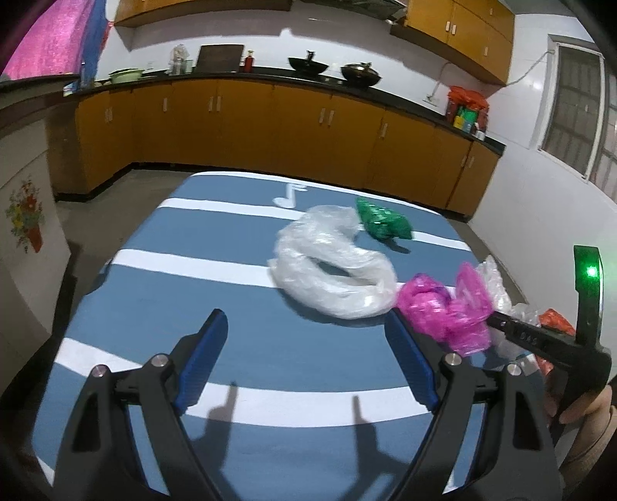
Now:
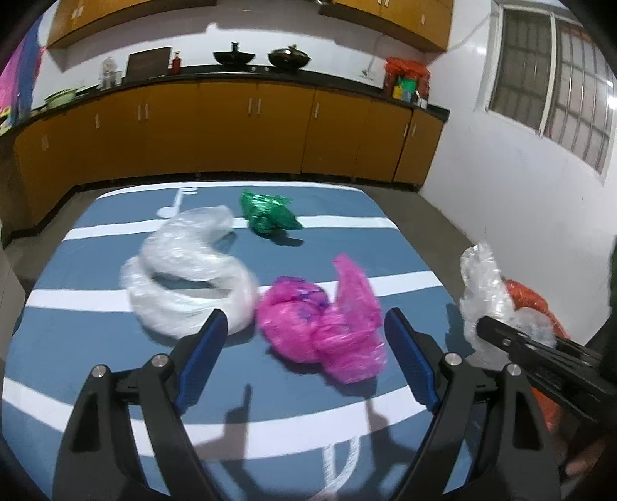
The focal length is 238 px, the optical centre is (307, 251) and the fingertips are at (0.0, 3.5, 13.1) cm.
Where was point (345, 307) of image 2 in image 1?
[463, 301]
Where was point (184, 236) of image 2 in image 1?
[328, 227]
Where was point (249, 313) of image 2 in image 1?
[392, 299]
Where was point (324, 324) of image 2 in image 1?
[451, 311]
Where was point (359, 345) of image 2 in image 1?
[473, 327]
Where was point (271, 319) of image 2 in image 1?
[417, 304]
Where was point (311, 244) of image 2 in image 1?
[416, 253]
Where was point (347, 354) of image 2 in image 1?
[467, 333]
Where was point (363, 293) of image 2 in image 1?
[480, 289]
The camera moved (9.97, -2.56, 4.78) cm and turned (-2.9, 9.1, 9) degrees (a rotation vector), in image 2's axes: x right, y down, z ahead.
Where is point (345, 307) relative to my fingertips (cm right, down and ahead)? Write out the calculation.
In image 1: (463, 301)
Lens distortion: too large to triangulate
Depth by eye ~ 16.4 cm
Right of the camera = (x - centre x) * depth / focal length = (345 - 307) * 16.4 / 238 = 2.6 cm
Down from the camera = (y - centre y) * depth / focal length = (307 - 251) * 16.4 / 238 = 3.9 cm
Offset = (right, down, depth) - fingertips = (2.6, 3.9, 16.4) - (0.0, 3.5, 13.1) = (2.6, 0.4, 3.3) cm
Would closing now pinch that exact spot? no
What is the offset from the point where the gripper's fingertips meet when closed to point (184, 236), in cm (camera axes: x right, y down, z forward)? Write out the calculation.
In image 1: (328, 227)
Lens distortion: too large to triangulate
Depth by eye ~ 21.3 cm
Right of the camera ~ -12.3 cm
Down from the camera ~ -1.5 cm
Offset = (right, down, depth) - fingertips = (-12.3, -1.5, 21.3) - (0.0, 3.5, 13.1) = (-12.3, -5.0, 8.2) cm
Would closing now pinch that exact spot? no
